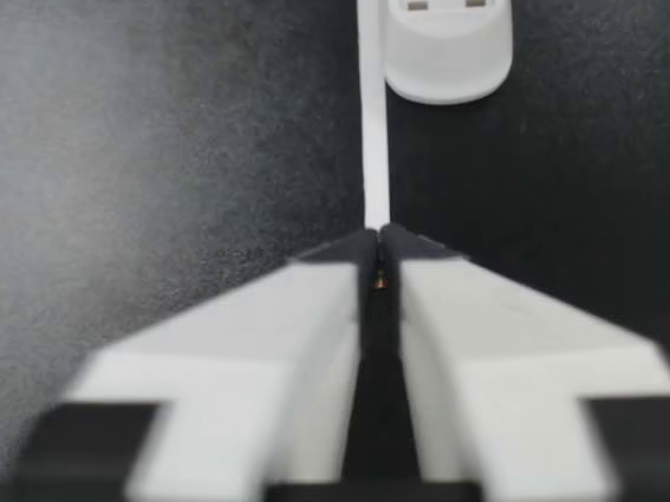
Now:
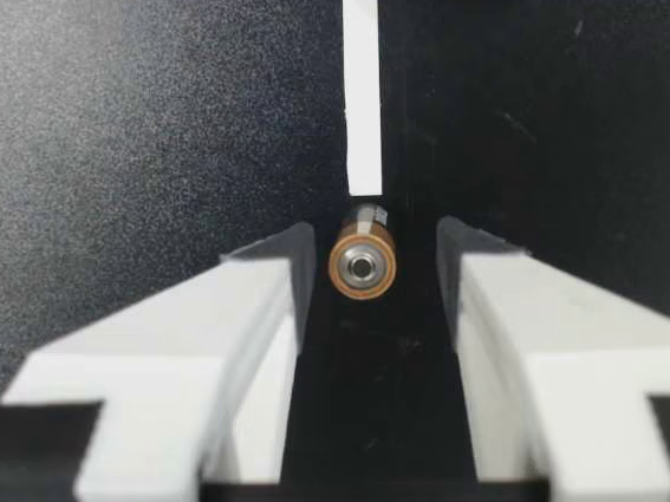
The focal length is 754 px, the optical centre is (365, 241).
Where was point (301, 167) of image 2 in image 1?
[333, 224]
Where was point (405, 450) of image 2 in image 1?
[410, 443]
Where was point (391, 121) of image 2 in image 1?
[396, 191]
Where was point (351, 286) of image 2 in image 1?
moved
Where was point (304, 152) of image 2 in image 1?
[335, 214]
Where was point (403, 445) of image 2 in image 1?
[408, 439]
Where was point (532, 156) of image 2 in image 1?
[496, 215]
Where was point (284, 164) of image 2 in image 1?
[320, 222]
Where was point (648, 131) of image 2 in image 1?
[577, 197]
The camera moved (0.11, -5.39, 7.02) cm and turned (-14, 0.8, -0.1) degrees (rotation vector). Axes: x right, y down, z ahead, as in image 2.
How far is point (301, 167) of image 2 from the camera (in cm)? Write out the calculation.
Match in image 1: (333, 224)
Lens distortion: small
Corrected for the turn = (333, 224) rotated by (14, -0.8, 0.1) degrees = (321, 35)
Parallax in y = 35 − 167 = -132 px
Pixels from centre = 35 − 241 = -206 px
Depth = (focal length × move down − pixels from centre × move ahead) / parallax = (754 × (-5.39) − (-206) × 7.02) / (-132) = (-4064.06 − (-1446.12)) / (-132) = -2617.94 / (-132) = 19.8 cm
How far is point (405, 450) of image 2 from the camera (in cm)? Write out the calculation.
Match in image 1: (410, 443)
Lens distortion: small
Corrected for the turn = (410, 443) rotated by (14, -0.8, 0.1) degrees = (398, 254)
Parallax in y = 254 − 450 = -196 px
Pixels from centre = 254 − 241 = 13 px
Depth = (focal length × move down − pixels from centre × move ahead) / parallax = (754 × (-5.39) − 13 × 7.02) / (-196) = (-4064.06 − 91.26) / (-196) = -4155.32 / (-196) = 21.2 cm
